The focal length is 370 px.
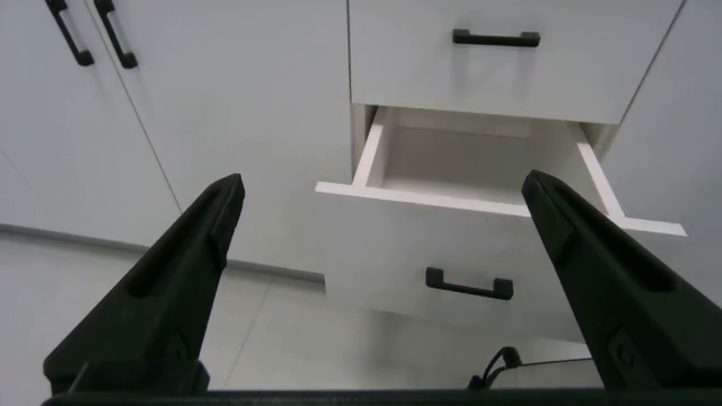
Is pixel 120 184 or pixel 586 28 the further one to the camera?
pixel 120 184

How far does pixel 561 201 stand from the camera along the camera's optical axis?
110mm

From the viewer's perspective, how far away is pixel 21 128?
2.310 feet

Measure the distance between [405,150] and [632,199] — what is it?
0.39 metres

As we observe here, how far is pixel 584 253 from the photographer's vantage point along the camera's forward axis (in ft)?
0.32

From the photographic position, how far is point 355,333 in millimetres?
836

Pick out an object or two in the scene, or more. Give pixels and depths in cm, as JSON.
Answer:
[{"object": "open drawer", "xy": [474, 265], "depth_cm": 43.4}]

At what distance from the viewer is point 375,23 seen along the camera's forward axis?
474 millimetres

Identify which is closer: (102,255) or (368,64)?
(368,64)

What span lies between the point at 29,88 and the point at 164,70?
278mm

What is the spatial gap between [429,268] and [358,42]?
310 millimetres

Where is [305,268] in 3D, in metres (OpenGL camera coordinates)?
(-0.123, -0.129, -0.819)

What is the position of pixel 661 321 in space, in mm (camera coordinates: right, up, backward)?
(58, -22, -72)

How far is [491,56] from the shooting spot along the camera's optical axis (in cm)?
47.4

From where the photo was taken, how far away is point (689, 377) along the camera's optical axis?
66 mm

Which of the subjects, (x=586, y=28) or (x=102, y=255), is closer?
(x=586, y=28)

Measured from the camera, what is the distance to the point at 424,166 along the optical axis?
710 mm

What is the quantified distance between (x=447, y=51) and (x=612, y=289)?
457mm
